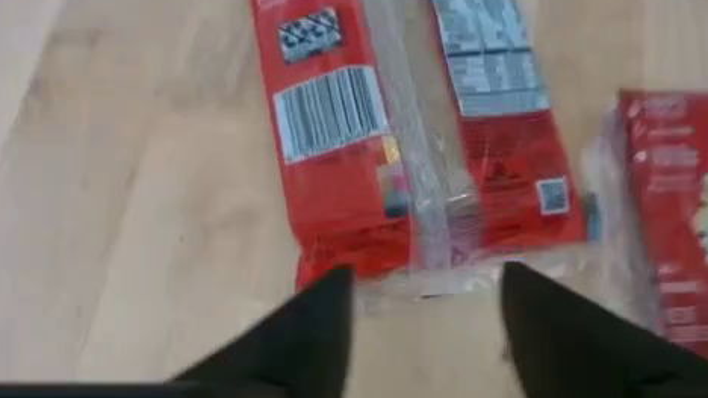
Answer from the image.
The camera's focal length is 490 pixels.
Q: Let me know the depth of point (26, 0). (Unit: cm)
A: Somewhere near 19.8 cm.
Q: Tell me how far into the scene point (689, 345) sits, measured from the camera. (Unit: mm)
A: 151 mm or so.
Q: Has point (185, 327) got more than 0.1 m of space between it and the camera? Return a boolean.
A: true
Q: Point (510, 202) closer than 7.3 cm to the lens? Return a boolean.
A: false
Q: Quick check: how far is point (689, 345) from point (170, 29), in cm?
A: Approximately 21.8 cm.
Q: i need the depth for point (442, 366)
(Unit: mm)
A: Estimated at 162 mm.
